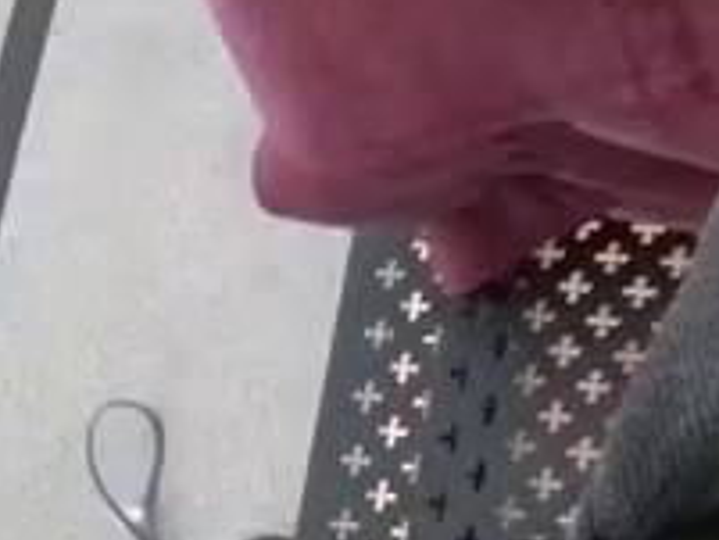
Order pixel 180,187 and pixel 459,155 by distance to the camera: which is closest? Pixel 459,155.
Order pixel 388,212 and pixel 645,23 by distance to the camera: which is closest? Pixel 645,23.
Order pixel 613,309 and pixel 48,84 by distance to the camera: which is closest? Pixel 613,309.
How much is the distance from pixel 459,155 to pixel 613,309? 0.071 m.
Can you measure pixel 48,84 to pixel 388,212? 1.554 m.
